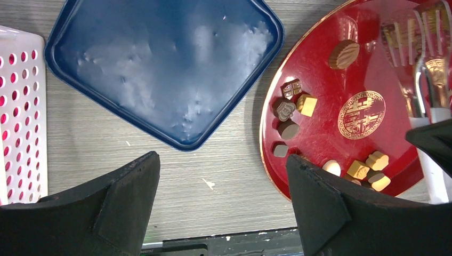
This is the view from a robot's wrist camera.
### Seen in this image, does the gripper lie left or right of the red plate at (341, 87)?
left

### Which is farther from the fingertips of the gripper in this image, the blue lid or the illegible gold emblem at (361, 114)?
illegible gold emblem

### Would the gripper's fingertips pass the red plate at (341, 87) on a forward move of 27 cm?
yes

